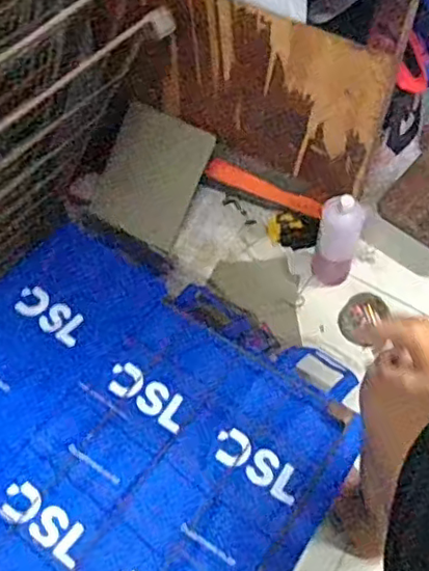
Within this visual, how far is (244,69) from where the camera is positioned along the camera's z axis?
3.625 ft

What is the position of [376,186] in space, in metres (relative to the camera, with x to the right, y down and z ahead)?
(0.359, -0.221, 1.333)

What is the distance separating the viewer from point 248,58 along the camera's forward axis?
3.515 feet

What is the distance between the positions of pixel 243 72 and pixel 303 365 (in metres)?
0.548

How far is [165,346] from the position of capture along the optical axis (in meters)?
1.077

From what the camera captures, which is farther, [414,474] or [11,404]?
[11,404]

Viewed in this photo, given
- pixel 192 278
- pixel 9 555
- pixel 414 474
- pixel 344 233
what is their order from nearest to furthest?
pixel 414 474 → pixel 9 555 → pixel 344 233 → pixel 192 278

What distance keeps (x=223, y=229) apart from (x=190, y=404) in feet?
1.578

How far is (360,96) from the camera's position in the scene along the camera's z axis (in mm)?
996

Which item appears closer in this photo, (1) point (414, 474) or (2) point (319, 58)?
(1) point (414, 474)

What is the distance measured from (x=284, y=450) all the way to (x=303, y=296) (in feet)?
1.299

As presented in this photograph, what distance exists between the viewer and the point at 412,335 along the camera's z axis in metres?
0.574

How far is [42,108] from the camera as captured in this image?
1170 millimetres

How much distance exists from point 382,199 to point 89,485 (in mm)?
828

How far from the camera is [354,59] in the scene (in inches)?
37.08

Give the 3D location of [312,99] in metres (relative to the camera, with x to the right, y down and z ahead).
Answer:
(0.174, -0.331, 1.067)

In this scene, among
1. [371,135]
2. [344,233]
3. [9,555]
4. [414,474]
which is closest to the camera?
[414,474]

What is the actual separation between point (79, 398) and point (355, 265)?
0.636 meters

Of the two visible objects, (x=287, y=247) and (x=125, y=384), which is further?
(x=287, y=247)

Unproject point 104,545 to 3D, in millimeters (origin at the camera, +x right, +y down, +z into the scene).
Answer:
(-150, 361, 926)

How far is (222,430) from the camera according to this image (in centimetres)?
100.4

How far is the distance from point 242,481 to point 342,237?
0.492 m

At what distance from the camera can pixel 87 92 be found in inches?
47.63
